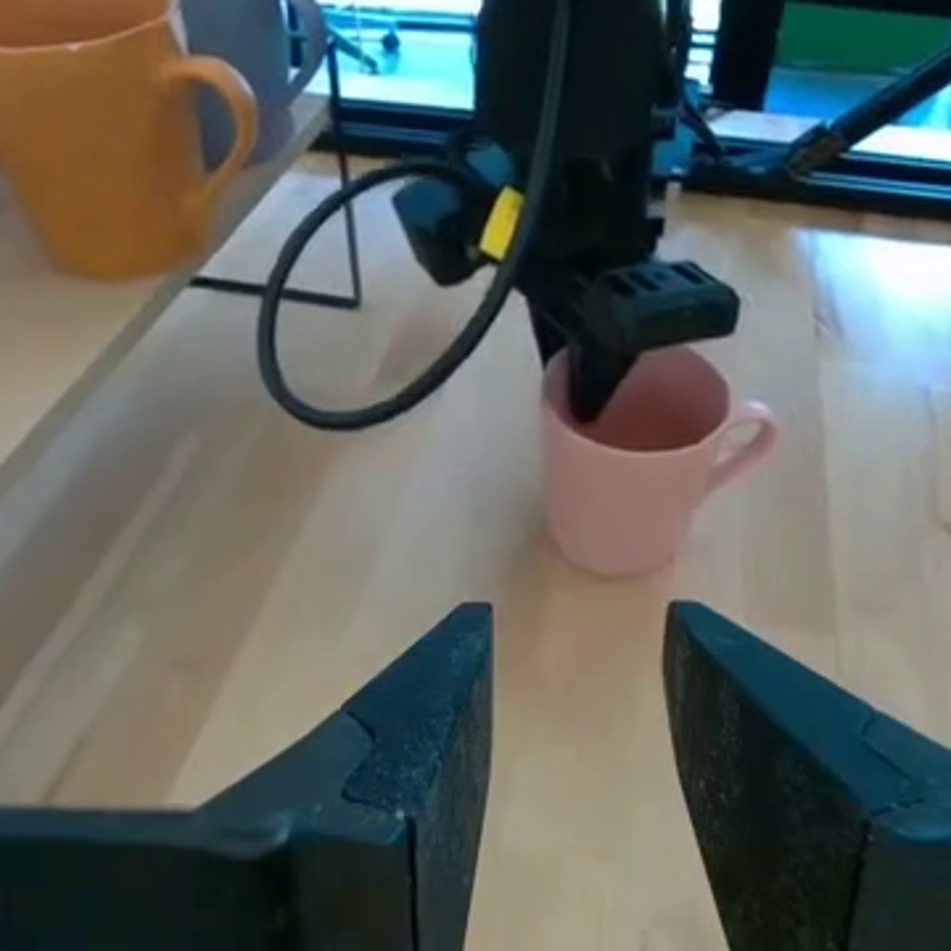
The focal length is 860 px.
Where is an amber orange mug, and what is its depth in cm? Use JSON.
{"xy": [75, 75], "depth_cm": 30.2}
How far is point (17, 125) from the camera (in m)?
0.315
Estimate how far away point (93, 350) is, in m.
0.333
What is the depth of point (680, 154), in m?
0.732
